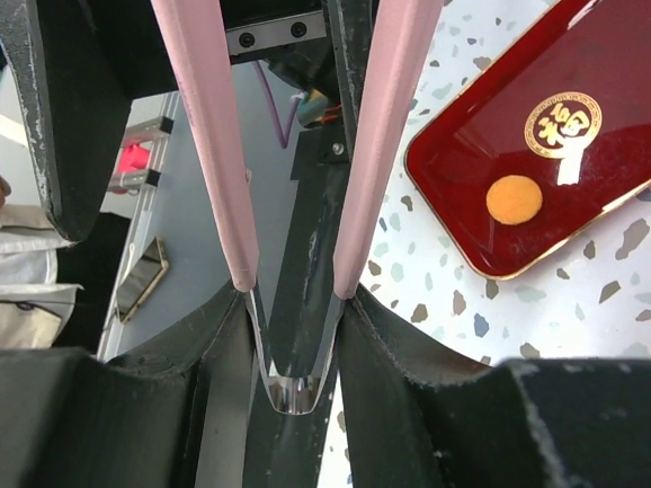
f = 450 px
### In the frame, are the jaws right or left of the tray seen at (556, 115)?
left

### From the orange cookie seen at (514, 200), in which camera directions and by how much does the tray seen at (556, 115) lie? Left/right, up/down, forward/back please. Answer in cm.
3.5cm to the right; 6.8cm up; 0.1cm back

